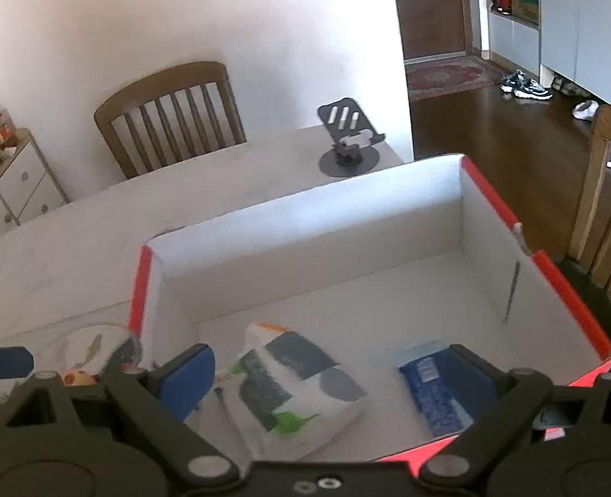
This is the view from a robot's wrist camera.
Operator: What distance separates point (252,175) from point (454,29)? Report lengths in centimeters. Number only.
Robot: 285.2
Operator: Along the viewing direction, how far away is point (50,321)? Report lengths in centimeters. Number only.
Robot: 45.2
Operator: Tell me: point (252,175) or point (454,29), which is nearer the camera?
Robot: point (252,175)
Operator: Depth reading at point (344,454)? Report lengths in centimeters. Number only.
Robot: 26.4
